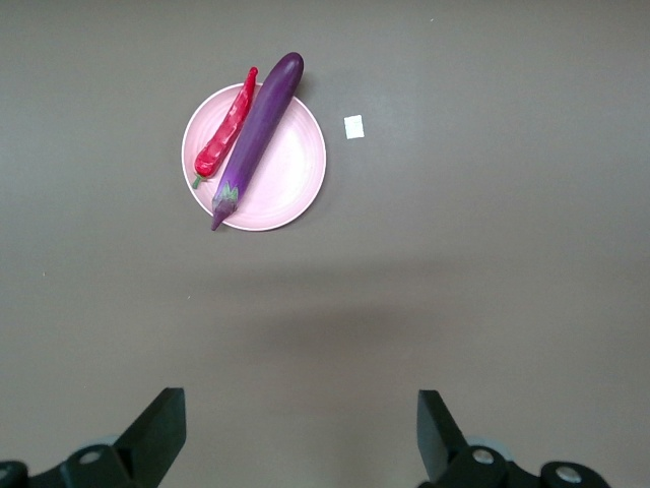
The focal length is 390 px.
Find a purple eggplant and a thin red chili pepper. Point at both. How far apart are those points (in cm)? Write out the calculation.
Purple eggplant: at (274, 97), depth ≈ 49.7 cm
Thin red chili pepper: at (215, 151), depth ≈ 53.5 cm
Difference across the image ≈ 10.4 cm
Depth difference = 53.5 − 49.7 = 3.8 cm
Distance = √(difference across the image² + depth difference²) = √(10.4² + 3.8²) = 11.1 cm
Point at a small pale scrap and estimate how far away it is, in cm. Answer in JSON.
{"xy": [352, 122], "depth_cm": 55.3}
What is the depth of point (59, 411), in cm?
63.2
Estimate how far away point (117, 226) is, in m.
0.582
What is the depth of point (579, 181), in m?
0.558
